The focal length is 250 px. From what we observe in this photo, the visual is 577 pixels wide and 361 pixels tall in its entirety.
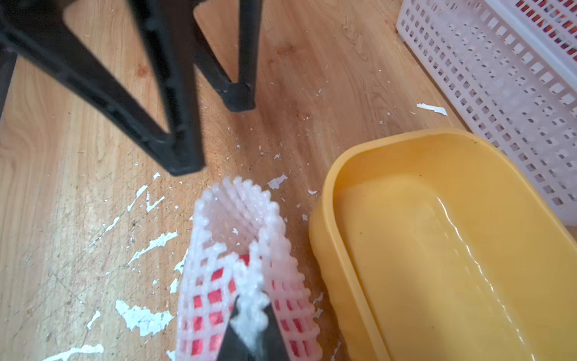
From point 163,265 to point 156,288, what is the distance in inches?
0.57

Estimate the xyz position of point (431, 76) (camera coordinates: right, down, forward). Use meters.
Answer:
(0.183, -0.128, 0.353)

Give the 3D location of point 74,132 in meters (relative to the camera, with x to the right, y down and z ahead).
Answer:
(-0.187, -0.039, 0.195)

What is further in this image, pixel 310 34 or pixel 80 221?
pixel 310 34

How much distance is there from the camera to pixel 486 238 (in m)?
0.239

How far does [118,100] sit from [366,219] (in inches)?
8.31

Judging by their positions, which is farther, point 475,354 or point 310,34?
point 310,34

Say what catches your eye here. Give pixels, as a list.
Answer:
- white foam net [242, 216]

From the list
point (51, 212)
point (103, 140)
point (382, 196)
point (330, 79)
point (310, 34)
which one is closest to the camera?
point (51, 212)

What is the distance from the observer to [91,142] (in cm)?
19.6

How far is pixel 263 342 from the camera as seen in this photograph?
0.072m

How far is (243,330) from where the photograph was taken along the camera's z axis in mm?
75

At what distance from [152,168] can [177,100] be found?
15.6 centimetres

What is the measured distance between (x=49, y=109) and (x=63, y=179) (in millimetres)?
70

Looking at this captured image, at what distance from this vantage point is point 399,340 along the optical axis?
0.679 ft

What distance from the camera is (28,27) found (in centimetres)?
5.6

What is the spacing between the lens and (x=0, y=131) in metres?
0.177

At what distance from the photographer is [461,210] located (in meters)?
0.250
